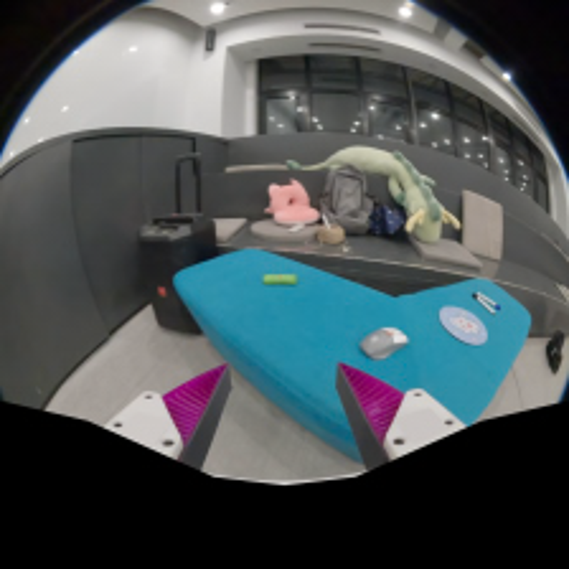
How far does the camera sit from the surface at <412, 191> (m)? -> Roughly 1.102 meters.
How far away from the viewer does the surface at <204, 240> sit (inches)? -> Roughly 38.2 inches.
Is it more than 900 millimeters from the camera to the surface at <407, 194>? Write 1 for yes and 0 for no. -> 1
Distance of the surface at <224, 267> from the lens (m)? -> Roughly 0.871 meters.
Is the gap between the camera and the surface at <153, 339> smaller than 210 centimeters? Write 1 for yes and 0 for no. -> 1
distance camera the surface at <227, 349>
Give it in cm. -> Roughly 60.6 centimeters.
